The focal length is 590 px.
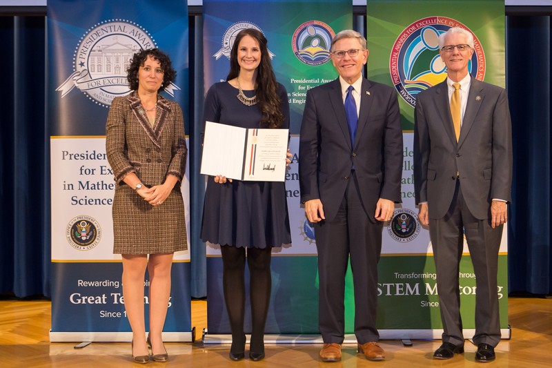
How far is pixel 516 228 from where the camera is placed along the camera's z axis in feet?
17.9

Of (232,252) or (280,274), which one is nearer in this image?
(232,252)

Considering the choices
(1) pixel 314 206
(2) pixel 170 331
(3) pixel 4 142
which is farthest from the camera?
(3) pixel 4 142

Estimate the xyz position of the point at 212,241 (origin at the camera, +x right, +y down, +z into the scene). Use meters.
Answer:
(-0.36, 0.32, 3.29)

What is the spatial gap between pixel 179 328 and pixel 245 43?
6.20 feet

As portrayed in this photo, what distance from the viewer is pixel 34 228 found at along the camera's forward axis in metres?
5.48

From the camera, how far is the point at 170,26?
3811 mm

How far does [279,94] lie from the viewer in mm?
3342

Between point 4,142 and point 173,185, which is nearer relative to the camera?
point 173,185

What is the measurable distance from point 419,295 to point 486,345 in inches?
25.1

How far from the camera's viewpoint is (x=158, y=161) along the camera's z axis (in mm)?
3336

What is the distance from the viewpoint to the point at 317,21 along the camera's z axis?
12.6ft

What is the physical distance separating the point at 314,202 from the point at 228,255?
56 cm

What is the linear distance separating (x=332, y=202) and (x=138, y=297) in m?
1.23

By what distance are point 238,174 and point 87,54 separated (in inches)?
55.3

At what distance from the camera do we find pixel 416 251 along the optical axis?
3877 mm

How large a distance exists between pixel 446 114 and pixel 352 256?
98 cm

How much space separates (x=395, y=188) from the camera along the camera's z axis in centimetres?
327

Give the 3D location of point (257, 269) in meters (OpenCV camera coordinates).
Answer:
(-0.10, 0.48, 3.32)

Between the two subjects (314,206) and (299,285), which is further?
(299,285)

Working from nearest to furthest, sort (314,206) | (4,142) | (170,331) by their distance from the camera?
(314,206), (170,331), (4,142)

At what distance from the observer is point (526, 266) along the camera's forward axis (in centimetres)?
547

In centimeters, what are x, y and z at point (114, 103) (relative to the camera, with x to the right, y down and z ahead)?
(-91, -46, 332)
